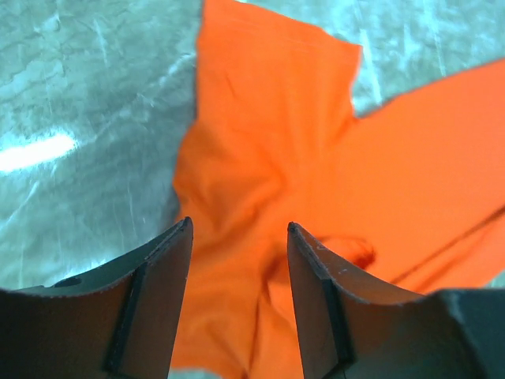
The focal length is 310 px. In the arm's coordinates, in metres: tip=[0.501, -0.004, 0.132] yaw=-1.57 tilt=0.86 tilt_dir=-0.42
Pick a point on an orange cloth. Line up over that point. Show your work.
Orange cloth: at (278, 151)
Where the gripper would land: (188, 199)
Offset right in the picture ≈ 0.081 m
Offset up in the picture ≈ 0.039 m
Picture right, in the arm's axes = (cos(yaw), sin(yaw)) = (cos(-1.57), sin(-1.57)) = (0.001, -1.000)
Picture up, in the arm's axes = (-sin(yaw), cos(yaw)) = (1.000, 0.001)
Move = offset right × picture right + offset up × picture up = 0.081 × (0.001, -1.000) + 0.039 × (1.000, 0.001) = (0.039, -0.081) m
Target = tip + move = (0.501, -0.004) + (0.039, -0.081) = (0.540, -0.085) m
Distance to move = √(0.039² + (-0.081)²) = 0.090 m
Lined up already (within 0.02 m)? 0.090 ≥ 0.02, so no
